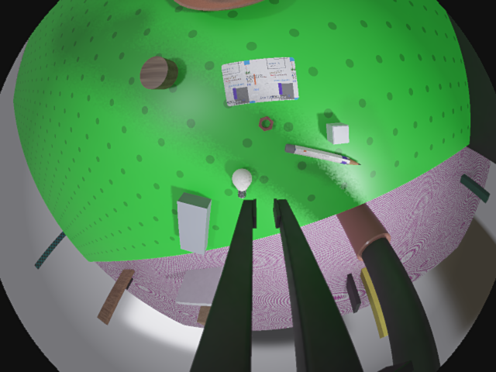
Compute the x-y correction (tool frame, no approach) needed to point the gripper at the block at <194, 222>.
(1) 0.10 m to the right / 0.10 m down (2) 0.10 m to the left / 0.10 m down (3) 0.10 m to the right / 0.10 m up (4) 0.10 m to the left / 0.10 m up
2
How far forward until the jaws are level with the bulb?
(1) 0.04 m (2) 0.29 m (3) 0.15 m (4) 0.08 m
4
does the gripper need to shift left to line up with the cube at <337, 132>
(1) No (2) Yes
1
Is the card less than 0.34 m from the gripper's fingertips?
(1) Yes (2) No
1
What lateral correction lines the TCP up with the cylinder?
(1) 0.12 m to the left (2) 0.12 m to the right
1
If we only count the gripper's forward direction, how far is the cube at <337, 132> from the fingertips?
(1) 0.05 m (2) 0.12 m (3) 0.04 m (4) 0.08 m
4
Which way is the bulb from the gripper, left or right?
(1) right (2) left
2
